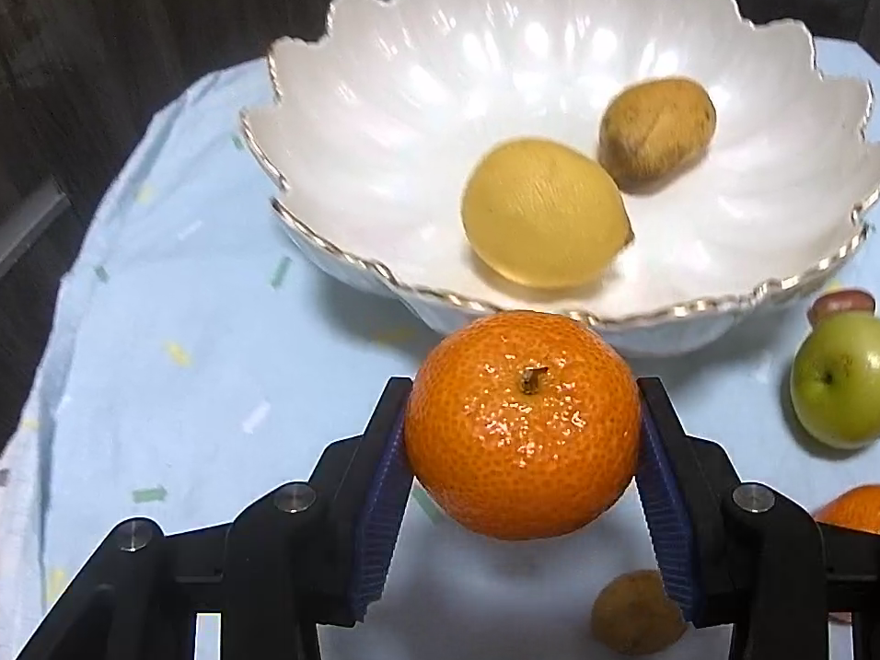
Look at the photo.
How much jaw opening does the mandarin seen at 521,412 require, in mm?
Answer:
42 mm.
Could you tell me whether the lemon seen at 547,222 would fit into a gap 30 mm wide? Answer yes or no.
Answer:
No.
Which has the larger distance to the camera, the mandarin seen at 521,412 or the white bowl seen at 383,113?
Answer:
The white bowl.
